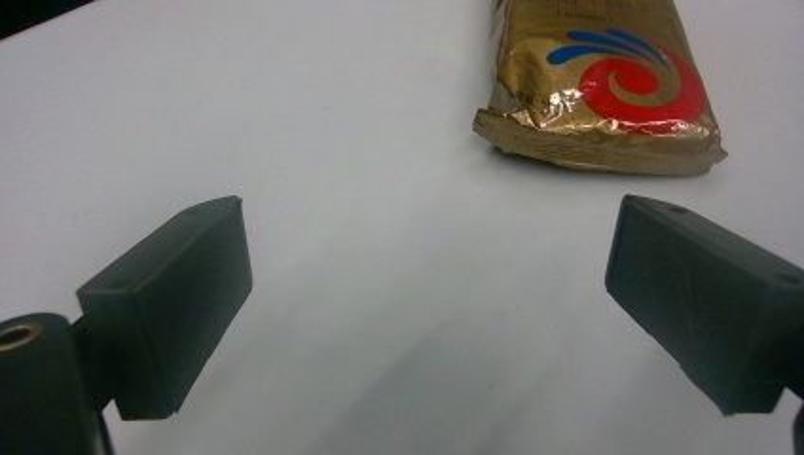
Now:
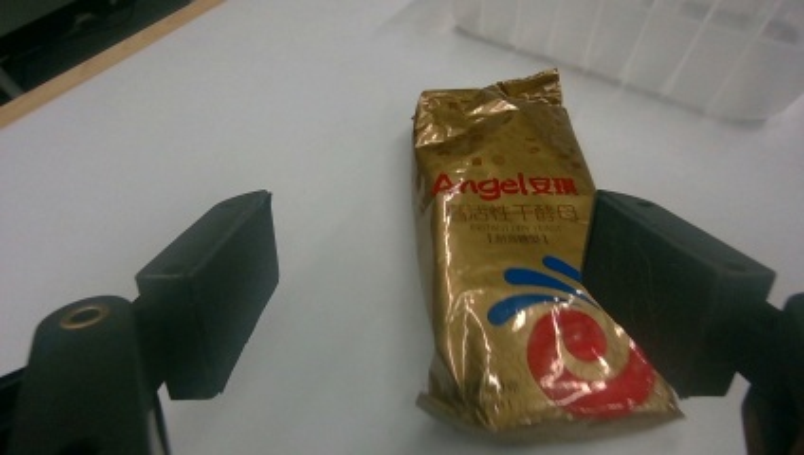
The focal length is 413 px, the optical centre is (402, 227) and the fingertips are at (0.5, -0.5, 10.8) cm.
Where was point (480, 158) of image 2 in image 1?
out of view
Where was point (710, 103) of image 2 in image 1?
out of view
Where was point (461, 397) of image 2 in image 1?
[515, 105]
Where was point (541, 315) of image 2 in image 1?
[597, 60]
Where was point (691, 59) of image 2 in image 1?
out of view
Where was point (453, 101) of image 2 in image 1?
out of view
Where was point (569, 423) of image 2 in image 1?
[612, 141]
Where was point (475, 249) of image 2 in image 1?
[542, 17]
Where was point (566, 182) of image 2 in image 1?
out of view
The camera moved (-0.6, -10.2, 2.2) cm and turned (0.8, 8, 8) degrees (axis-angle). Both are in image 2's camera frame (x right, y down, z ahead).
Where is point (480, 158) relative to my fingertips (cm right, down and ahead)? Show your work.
Match in image 1: out of view, so can't triangulate
Depth ≈ 19.2 cm
Right of the camera = (x - centre x) × depth / focal length = (480 - 402) × 19.2 / 413 = 3.6 cm
Down from the camera = (y - centre y) × depth / focal length = (158 - 227) × 19.2 / 413 = -3.2 cm
Offset = (right, down, depth) - fingertips = (3.6, -3.2, 19.2) - (0.5, -0.5, 10.8) = (3.1, -2.7, 8.4) cm
If I closed now, would that point be between the fingertips? no
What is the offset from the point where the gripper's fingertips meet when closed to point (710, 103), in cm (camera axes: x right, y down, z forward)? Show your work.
Match in image 1: out of view, so can't triangulate
Depth ≈ 23.7 cm
Right of the camera ≈ 17.9 cm
Down from the camera ≈ -7.2 cm
Offset = (right, down, depth) - fingertips = (17.9, -7.2, 23.7) - (0.5, -0.5, 10.8) = (17.4, -6.7, 12.9) cm
If I closed now, would that point be between the fingertips? no
